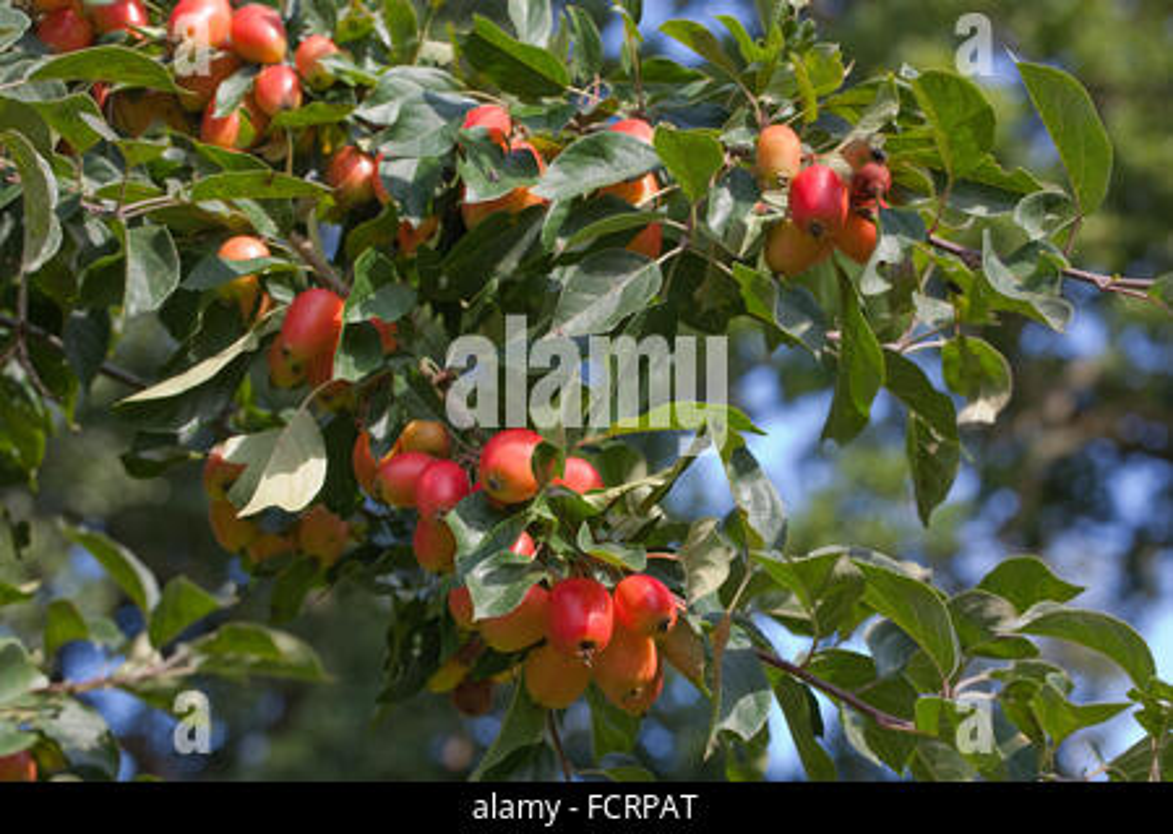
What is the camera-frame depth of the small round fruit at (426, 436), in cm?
179.3
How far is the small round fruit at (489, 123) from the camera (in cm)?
180.1
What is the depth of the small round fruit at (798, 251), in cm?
178.8
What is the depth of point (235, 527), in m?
1.946
